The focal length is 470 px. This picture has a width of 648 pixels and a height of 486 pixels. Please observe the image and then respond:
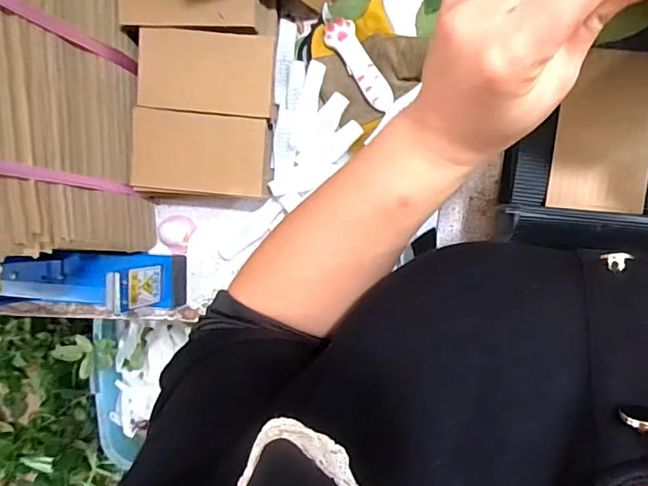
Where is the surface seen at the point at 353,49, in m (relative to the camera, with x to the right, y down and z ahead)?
(0.037, -0.210, 0.537)

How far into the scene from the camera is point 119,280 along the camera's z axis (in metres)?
0.499

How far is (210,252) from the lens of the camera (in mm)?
631

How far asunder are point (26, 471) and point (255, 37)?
189.5 cm

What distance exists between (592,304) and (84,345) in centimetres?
124.9

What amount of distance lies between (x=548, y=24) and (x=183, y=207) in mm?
507

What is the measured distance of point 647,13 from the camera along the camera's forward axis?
8.83 inches

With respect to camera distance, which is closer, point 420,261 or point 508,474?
point 508,474

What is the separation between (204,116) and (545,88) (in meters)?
0.409

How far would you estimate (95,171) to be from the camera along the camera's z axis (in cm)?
52.3

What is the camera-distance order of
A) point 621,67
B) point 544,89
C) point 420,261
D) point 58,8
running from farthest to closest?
1. point 58,8
2. point 621,67
3. point 420,261
4. point 544,89

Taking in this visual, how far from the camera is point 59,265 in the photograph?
2.059 ft

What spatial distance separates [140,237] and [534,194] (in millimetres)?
440

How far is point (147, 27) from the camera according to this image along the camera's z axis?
0.549 metres

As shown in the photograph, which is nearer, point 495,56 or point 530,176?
point 495,56

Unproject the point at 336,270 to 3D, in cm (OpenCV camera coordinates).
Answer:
(0.9, 1.7, 27.4)

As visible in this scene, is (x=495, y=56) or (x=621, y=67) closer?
(x=495, y=56)

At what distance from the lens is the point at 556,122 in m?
0.387

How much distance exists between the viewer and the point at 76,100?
50.1 centimetres

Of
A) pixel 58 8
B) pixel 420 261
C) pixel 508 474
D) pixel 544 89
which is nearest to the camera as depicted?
pixel 508 474

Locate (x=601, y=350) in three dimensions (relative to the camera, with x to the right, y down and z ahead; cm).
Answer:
(11.2, 4.3, 17.3)

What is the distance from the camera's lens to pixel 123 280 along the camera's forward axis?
1.661ft

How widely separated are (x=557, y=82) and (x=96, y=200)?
458 millimetres
